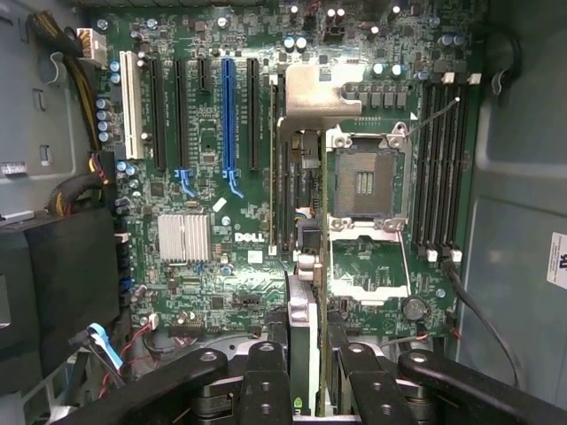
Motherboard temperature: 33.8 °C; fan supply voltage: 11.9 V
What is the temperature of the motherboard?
33.8 °C
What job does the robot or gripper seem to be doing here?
Installing or removing a computer card
Give me the depth of the motherboard at [265, 176]. Measure in meters. A rough figure will do. Format: JSON
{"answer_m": 0.30}
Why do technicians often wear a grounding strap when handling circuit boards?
It safely drains static electricity that could otherwise damage the electronic parts.
How far is the open processor socket at [365, 181] away from the small silver heat sink at [185, 237]? Measure in meters. A rough figure will do. Format: JSON
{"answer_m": 0.16}
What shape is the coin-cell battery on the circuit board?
Round, like a disc
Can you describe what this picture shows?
A gripper holds an upright part over a green Dell motherboard inside an open computer case.
